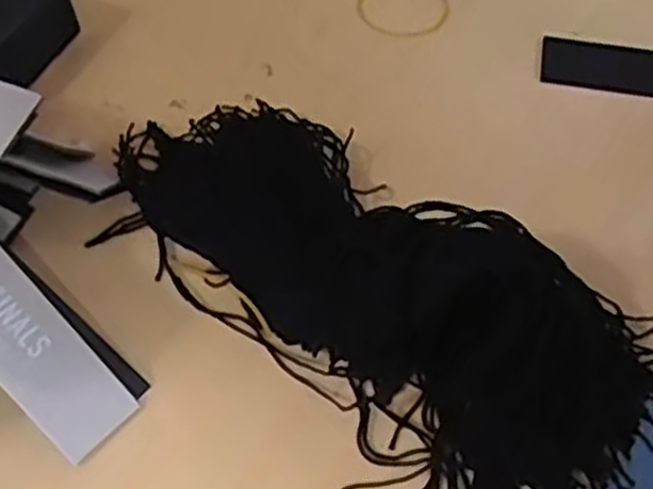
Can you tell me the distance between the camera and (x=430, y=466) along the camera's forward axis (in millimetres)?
301

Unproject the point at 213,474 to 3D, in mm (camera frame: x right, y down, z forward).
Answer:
(-41, 84, 303)

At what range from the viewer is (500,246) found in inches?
12.00

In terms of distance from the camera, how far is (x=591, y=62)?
0.426m

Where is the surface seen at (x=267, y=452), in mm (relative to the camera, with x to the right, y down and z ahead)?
(-22, 78, 308)

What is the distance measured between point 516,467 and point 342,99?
20.2cm

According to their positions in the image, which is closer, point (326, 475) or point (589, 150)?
point (326, 475)

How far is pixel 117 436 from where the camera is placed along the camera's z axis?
312 mm

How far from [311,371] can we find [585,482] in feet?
0.363

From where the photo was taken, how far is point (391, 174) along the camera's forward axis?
1.271ft

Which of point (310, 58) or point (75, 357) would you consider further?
point (310, 58)

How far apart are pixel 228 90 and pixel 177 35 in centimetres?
5.1

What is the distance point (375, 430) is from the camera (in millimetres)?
310

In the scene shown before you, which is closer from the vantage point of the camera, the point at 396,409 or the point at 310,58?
the point at 396,409

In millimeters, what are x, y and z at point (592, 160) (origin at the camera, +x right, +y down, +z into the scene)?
(129, -41, 395)

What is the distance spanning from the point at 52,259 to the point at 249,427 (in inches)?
4.64

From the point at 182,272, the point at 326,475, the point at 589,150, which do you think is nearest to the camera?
the point at 326,475

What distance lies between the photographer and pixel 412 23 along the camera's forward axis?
452 mm

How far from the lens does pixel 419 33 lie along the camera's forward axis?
1.469ft

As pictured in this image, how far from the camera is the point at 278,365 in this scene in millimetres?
328

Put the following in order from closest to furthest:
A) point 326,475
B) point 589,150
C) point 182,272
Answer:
point 326,475, point 182,272, point 589,150

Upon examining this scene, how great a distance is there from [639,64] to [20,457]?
0.342m

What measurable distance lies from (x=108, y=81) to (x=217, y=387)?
183mm
